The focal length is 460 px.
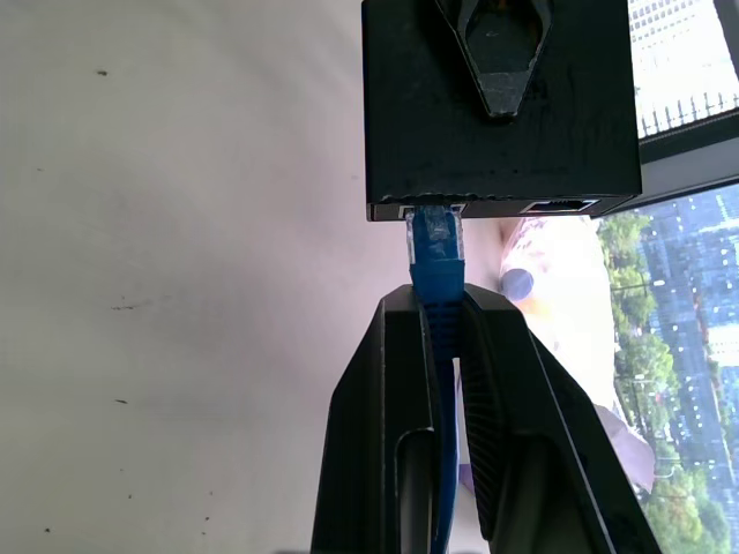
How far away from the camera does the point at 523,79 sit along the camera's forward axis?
0.081 metres

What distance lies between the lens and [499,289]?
417 millimetres

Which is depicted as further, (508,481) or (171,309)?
(171,309)

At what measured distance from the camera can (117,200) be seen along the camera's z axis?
6.05 inches

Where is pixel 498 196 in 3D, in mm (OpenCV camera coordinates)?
(24, -14, 82)

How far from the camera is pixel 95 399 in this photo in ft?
0.444

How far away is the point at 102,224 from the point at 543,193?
5.31 inches

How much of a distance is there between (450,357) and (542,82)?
5.4 cm

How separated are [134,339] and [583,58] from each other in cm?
14.7

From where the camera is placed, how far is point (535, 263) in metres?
0.444

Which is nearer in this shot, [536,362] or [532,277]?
[536,362]

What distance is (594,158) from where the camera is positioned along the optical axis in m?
0.084

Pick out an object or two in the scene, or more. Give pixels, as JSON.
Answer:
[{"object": "blue Ethernet cable", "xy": [435, 240]}]

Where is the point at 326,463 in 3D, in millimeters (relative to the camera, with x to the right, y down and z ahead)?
(-5, 25, 61)

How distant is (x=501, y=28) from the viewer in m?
0.081

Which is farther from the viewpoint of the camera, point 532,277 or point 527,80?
point 532,277

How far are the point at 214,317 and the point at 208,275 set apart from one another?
0.055 ft

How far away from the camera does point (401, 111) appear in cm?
8.3
